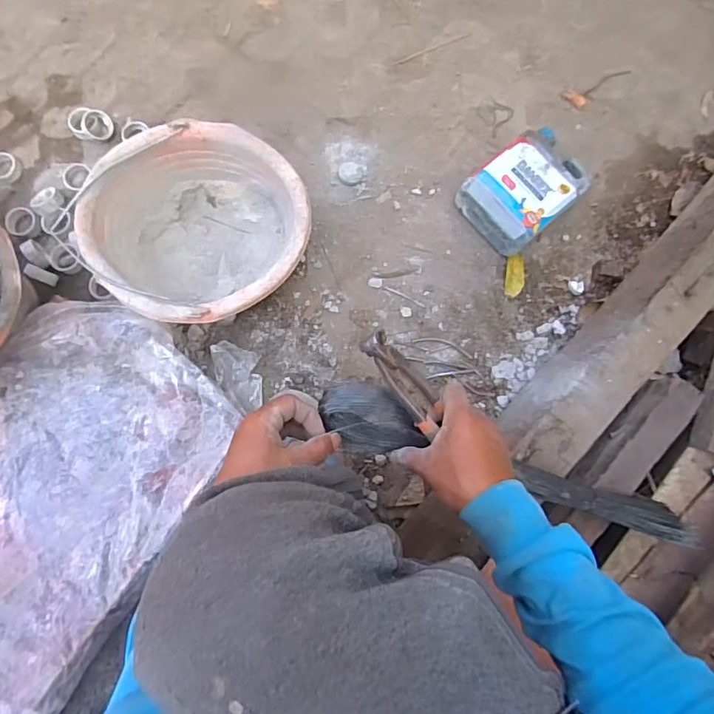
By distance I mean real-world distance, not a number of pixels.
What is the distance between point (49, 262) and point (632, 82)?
94.4 centimetres

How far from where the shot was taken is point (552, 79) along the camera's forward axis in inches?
33.49

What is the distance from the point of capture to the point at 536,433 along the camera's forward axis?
0.621 meters

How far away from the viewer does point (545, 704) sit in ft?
1.073

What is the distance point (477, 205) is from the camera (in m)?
0.753

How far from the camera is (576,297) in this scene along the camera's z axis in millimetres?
786

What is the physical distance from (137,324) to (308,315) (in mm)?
232

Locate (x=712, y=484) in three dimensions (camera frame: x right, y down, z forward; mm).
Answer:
(450, 161, 663)

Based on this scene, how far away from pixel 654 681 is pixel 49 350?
2.328ft

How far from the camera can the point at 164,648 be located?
226mm

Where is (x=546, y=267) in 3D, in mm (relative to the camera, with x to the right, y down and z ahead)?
(288, -135, 796)

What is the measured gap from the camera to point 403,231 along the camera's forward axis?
79.4cm

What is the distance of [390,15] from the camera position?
0.849 m

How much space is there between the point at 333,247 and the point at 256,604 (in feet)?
2.043

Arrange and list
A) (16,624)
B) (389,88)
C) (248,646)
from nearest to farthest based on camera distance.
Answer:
(248,646)
(16,624)
(389,88)

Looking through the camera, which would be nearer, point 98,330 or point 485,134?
point 98,330

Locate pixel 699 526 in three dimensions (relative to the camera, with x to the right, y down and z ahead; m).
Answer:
(0.417, 0.207, 0.639)

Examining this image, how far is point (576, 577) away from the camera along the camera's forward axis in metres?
0.403

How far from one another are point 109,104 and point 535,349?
29.36 inches

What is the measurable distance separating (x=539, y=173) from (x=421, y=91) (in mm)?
243

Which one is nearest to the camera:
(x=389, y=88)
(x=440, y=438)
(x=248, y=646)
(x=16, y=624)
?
(x=248, y=646)

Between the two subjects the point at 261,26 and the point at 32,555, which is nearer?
the point at 32,555
